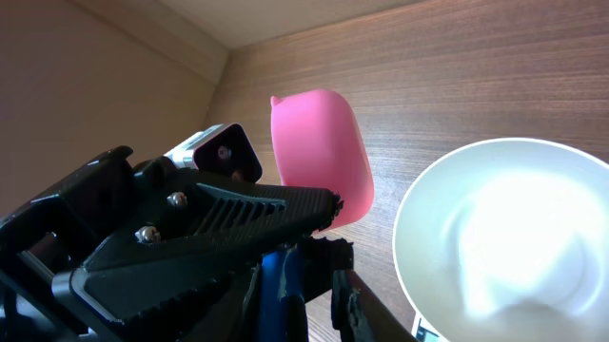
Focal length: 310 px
To be level with the pink scoop, the gripper must still advance 5 centimetres.
To be in line with the white bowl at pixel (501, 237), the fingertips should slide 18 centimetres to the right.
The white bowl lies ahead of the gripper tips, along the gripper axis, by 16 centimetres.
